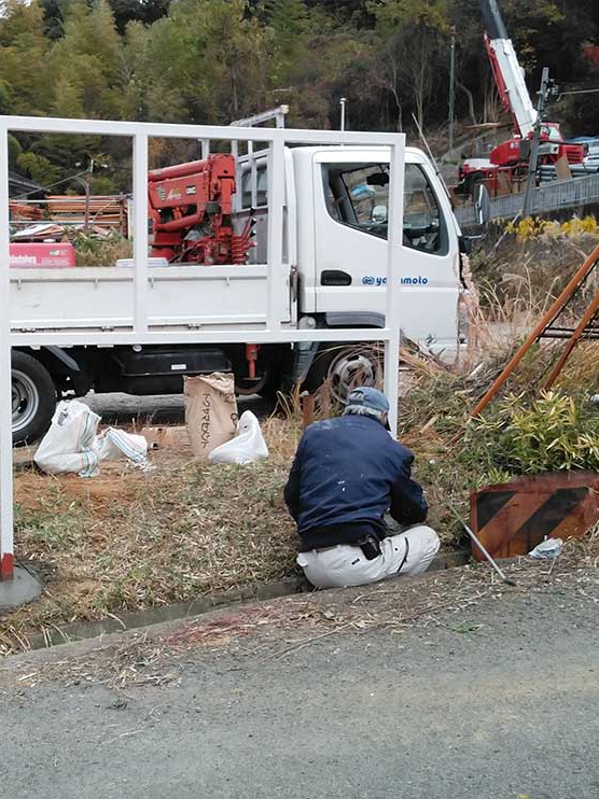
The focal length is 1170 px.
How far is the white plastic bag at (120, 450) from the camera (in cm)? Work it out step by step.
Edge pixels: (96, 442), (148, 451)
Actual size ≈ 33.8 cm
Size in pixels = sqrt((148 - 96)^2 + (451 - 442)^2) = 53 px
Distance from the camera = focal length * actual size / size in pixels = 1170 * 33.8 / 53 = 746.2 cm
